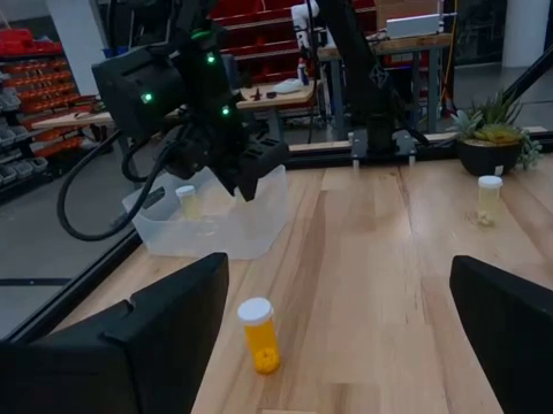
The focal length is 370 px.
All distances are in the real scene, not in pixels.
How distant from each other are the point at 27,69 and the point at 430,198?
15.485 ft

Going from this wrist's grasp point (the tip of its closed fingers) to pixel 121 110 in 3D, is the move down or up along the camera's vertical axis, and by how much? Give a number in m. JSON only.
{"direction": "up", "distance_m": 0.111}

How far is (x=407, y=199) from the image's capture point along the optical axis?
55.9cm

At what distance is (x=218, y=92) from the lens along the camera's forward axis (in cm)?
40.8

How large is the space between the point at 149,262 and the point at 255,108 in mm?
1724

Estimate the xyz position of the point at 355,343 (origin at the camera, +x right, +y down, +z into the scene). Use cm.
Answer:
(6.9, 11.9, 31.9)

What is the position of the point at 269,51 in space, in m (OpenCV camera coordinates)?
(-0.066, -1.576, 3.798)

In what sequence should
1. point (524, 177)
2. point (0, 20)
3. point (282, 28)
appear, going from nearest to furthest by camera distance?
point (524, 177), point (282, 28), point (0, 20)

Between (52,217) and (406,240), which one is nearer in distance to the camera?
(406,240)

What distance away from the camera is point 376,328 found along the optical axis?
0.329 m

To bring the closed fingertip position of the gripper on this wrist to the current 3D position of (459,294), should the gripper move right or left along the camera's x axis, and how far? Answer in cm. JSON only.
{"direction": "right", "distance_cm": 2.9}

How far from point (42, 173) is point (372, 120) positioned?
421.9cm

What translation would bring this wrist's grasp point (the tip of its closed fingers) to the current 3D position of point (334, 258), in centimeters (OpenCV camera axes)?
(5.0, 4.2, 33.9)

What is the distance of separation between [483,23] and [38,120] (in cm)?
546.2

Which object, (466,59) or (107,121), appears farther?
(466,59)

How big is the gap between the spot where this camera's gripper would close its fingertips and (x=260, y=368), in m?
0.231

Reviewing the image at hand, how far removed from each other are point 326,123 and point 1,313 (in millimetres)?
2657

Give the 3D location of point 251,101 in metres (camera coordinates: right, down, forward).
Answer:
(-0.134, -0.596, 2.142)

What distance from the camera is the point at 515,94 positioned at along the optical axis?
0.615 metres

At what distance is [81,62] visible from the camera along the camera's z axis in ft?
15.024

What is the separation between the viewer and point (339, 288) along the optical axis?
39.3 cm

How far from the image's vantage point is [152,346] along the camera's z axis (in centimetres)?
6.6

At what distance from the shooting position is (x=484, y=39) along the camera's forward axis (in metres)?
4.780

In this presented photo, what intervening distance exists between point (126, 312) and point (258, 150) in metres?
0.362

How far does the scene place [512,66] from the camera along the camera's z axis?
4.715 m

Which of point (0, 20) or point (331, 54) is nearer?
point (331, 54)

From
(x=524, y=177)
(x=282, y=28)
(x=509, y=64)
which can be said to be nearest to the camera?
(x=524, y=177)
